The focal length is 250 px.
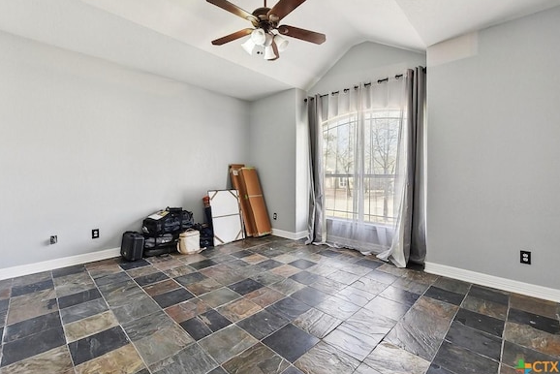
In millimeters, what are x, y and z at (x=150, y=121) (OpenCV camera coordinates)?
(-2096, -1076, 4123)

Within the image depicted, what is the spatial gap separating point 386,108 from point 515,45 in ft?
4.77

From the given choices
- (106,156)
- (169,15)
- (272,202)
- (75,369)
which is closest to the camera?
(75,369)

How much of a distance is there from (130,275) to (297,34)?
11.0 feet

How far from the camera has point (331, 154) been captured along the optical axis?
4317mm

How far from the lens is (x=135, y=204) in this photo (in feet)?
13.2

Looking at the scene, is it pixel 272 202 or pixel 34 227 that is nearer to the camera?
pixel 34 227

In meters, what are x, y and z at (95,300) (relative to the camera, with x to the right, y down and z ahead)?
(-1.79, 1.10, 2.53)

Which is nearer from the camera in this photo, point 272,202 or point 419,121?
point 419,121

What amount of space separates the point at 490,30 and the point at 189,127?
4.44 m

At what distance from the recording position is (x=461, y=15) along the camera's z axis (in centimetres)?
242

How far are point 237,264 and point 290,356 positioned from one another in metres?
1.87

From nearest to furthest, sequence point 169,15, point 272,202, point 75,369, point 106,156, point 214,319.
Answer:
point 75,369 → point 214,319 → point 169,15 → point 106,156 → point 272,202

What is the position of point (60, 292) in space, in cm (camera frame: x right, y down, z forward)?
(-228, 109, 272)

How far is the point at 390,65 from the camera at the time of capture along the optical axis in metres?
3.58

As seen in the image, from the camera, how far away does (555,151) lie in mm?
2291

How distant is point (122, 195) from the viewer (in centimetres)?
390

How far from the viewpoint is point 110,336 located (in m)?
1.98

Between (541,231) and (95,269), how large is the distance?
199 inches

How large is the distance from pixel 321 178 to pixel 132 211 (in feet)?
10.2

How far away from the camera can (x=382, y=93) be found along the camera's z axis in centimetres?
363

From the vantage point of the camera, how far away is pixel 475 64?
2677 mm

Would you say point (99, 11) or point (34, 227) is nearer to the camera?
point (99, 11)
